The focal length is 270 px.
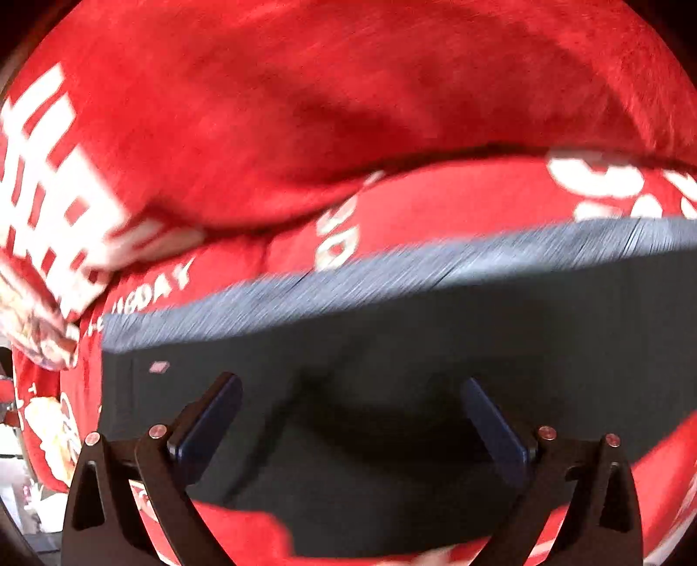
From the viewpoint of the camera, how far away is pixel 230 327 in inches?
8.20

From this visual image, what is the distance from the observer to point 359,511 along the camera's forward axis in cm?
13.3

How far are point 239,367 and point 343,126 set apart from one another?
0.181 metres

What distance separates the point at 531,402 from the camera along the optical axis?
0.122 metres

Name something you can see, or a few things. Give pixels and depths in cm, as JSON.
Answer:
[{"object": "dark pants", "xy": [391, 348], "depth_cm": 16.2}, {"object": "red cloth", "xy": [305, 108], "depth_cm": 11.4}]

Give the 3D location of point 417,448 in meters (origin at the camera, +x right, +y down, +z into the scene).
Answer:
(0.039, 0.090, 0.138)

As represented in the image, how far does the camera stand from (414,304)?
0.546 feet

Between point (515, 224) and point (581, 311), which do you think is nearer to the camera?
point (581, 311)

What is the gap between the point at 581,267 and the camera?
0.438ft

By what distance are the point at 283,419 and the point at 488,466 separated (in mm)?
137

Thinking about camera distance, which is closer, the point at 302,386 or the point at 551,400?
the point at 551,400

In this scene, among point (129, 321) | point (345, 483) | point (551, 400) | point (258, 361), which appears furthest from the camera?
point (129, 321)

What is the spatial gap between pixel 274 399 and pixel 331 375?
4.8cm

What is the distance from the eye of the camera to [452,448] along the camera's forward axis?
0.431 ft

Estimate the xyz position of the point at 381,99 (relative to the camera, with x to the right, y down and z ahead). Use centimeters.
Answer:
(1.5, -9.7, 10.6)

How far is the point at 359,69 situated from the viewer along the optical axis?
0.293ft

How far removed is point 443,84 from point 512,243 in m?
0.110

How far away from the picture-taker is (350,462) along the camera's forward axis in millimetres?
147
